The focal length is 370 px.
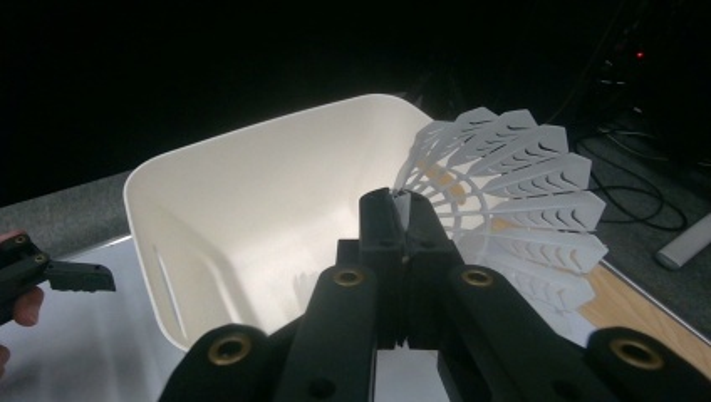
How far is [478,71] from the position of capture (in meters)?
1.379

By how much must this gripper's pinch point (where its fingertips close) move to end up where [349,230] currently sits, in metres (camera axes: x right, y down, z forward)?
(-0.014, 0.025, 0.312)

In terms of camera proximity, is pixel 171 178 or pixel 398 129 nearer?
pixel 171 178

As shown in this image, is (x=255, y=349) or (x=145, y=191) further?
(x=145, y=191)

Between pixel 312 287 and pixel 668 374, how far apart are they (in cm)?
33.7

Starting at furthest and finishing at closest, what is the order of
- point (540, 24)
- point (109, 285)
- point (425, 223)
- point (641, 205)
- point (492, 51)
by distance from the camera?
point (641, 205) > point (492, 51) > point (540, 24) > point (109, 285) > point (425, 223)

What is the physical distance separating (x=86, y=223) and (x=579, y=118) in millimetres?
1889

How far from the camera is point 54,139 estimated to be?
1.042 metres

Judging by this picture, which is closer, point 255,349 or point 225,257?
point 255,349

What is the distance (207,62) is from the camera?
1110mm

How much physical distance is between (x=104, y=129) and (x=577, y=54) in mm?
1496

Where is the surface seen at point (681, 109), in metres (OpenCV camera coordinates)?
(1.259, -0.354, 1.389)

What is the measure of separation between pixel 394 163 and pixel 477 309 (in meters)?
0.342

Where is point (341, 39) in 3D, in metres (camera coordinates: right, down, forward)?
(-0.045, -0.577, 1.290)

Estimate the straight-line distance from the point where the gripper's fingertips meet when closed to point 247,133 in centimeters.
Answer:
23.6

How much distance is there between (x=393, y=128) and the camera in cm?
38.0

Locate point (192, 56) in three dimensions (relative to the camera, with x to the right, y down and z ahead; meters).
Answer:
(-0.481, -0.433, 1.076)

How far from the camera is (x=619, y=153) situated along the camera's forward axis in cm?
161.6

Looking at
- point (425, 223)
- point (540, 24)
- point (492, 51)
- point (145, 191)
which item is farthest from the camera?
point (492, 51)

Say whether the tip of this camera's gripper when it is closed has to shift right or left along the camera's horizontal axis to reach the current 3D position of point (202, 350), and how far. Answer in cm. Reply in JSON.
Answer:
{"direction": "left", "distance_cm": 3.3}

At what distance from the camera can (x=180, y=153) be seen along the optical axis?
0.290m

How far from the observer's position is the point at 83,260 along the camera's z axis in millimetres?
383

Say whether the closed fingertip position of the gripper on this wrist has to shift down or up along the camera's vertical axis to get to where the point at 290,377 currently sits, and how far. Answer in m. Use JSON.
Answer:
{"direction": "down", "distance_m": 0.017}

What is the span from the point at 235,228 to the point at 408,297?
32.1 centimetres

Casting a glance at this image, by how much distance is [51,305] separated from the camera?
0.351 meters

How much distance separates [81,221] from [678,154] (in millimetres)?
2168

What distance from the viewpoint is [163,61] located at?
3.436ft
